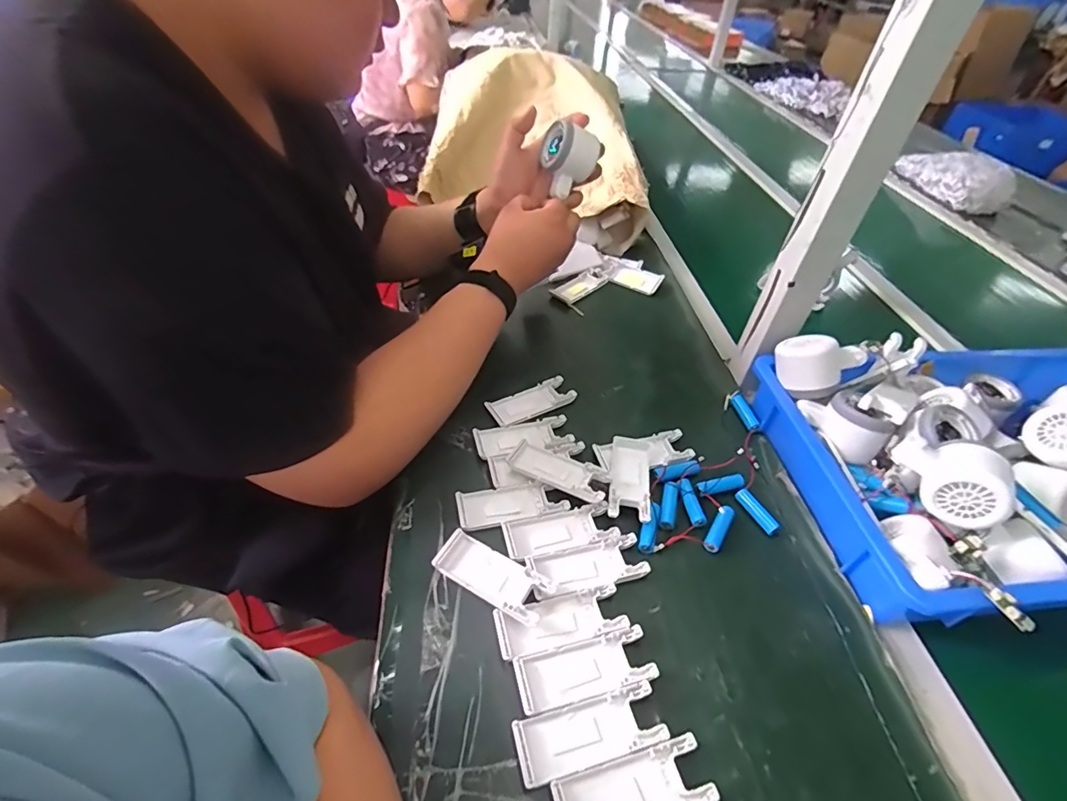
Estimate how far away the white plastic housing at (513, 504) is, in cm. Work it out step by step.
Edge pixels: (460, 524), (559, 507)
Real size ~ 9.9 cm
Size in the image = sqrt((559 - 460)**2 + (524 - 507)**2) = 100 px
Focal length ~ 490 px
Distance from the camera = focal length * real size / size in the image = 490 * 9.9 / 100 = 48.5 cm
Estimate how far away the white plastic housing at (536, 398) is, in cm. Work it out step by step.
Edge pixels: (494, 419), (572, 389)
Real size ~ 9.9 cm
Size in the image = sqrt((572 - 494)**2 + (419 - 389)**2) = 84 px
Distance from the camera = focal length * real size / size in the image = 490 * 9.9 / 84 = 57.8 cm
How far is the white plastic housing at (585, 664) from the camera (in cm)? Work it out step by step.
Edge pixels: (522, 706), (655, 665)
Real size ~ 10.8 cm
Size in the image = sqrt((655 - 522)**2 + (706 - 665)**2) = 139 px
Distance from the camera = focal length * real size / size in the image = 490 * 10.8 / 139 = 38.1 cm
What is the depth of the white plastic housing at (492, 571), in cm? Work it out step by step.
Edge pixels: (436, 554), (539, 616)
Real size ~ 10.4 cm
Size in the image = sqrt((539 - 436)**2 + (616 - 554)**2) = 120 px
Distance from the camera = focal length * real size / size in the image = 490 * 10.4 / 120 = 42.5 cm
